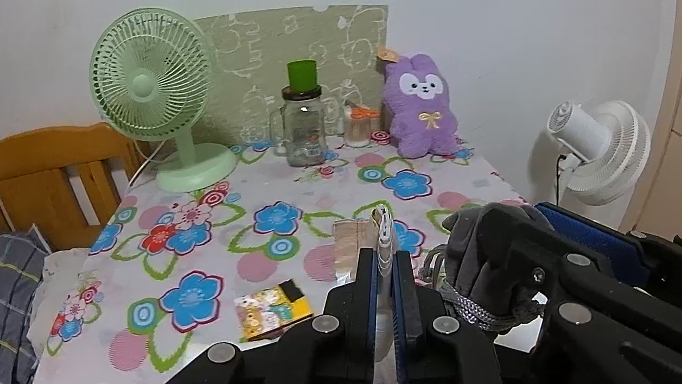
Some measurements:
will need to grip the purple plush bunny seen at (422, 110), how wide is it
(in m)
0.128 m
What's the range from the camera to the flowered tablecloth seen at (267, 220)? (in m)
0.460 m
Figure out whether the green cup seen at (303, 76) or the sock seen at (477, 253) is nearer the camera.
the sock
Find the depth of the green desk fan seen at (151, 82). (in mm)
382 mm
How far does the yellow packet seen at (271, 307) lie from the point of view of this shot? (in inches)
11.7 in
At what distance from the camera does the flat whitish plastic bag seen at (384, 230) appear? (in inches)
4.9 in
